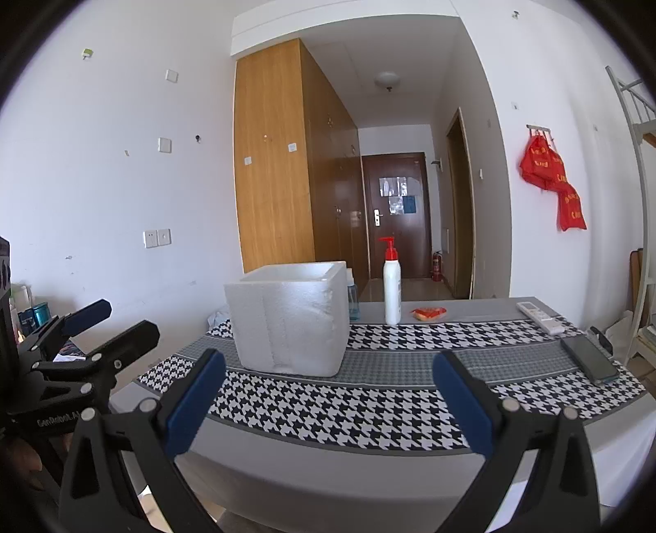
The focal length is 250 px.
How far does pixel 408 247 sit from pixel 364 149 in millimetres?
1759

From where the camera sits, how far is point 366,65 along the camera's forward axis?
1.781m

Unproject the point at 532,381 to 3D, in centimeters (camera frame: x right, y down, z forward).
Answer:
(31.4, 15.8, 26.6)

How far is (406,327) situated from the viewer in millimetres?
537

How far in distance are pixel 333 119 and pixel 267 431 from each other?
267.4cm

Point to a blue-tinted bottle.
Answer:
[354,301]

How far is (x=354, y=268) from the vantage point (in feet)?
9.695

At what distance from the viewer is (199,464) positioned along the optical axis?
0.205m

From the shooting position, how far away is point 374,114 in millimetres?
3035

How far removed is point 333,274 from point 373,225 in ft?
12.205

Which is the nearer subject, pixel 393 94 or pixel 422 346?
pixel 422 346

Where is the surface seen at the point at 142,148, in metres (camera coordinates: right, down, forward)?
(-0.953, -0.668, 0.892)

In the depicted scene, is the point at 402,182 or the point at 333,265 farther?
the point at 402,182

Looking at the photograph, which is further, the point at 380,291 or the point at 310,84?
the point at 380,291

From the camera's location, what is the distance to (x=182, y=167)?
1.190 m

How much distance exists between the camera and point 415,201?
366.4 cm

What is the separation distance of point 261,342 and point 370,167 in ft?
12.866

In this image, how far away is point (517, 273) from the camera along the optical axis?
3.949 feet

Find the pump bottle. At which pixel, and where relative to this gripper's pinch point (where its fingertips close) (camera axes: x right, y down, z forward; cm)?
[392,292], offset (13.9, -0.6, 41.2)
